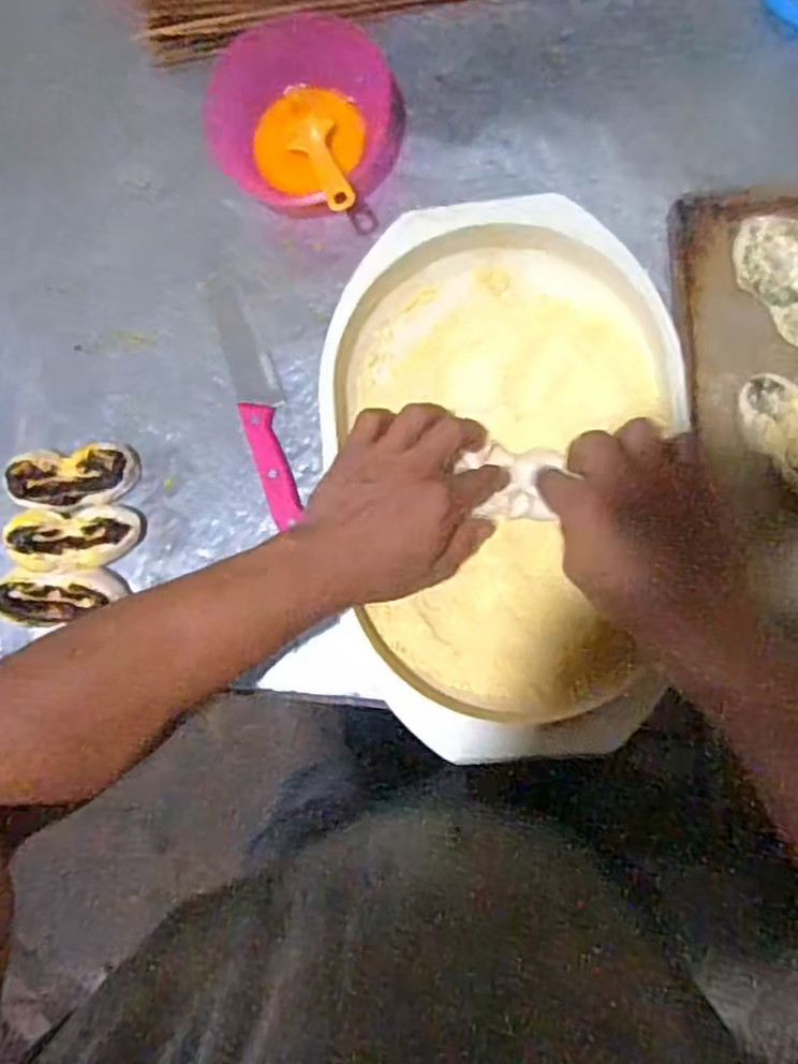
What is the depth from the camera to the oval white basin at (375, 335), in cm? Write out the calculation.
Opposite edges: (488, 200), (530, 757)
True span parallel to the image plane ≈ 39.9 cm
Apparent span = sqrt((530 - 488)^2 + (757 - 200)^2) = 559 px
Focal length ≈ 730 px
Depth = focal length * true span / apparent span = 730 * 39.9 / 559 = 52.1 cm
